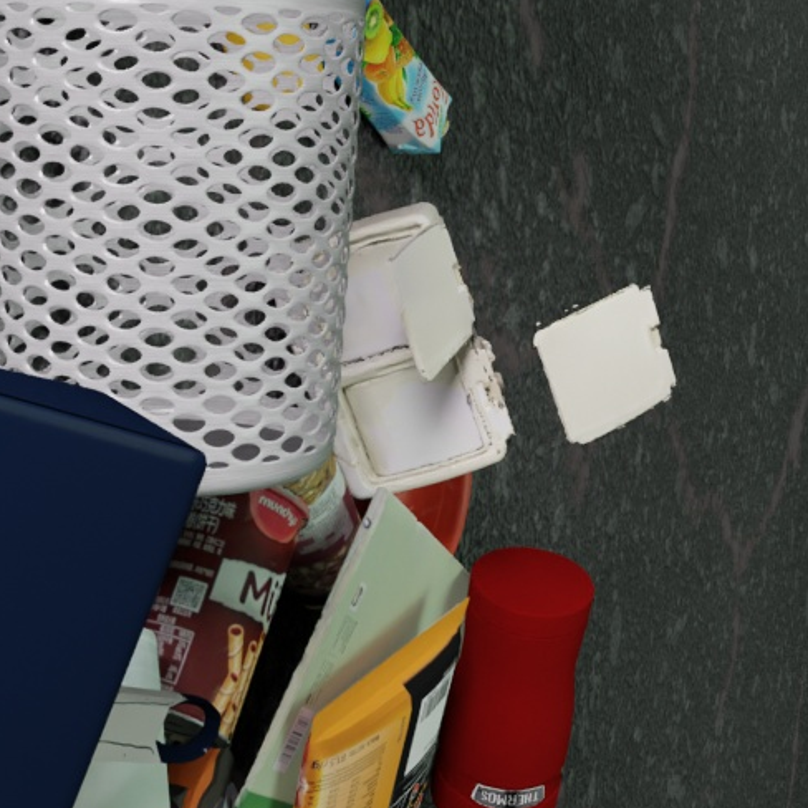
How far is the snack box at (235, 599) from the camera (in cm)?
72.0
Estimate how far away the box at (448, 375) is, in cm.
75.8
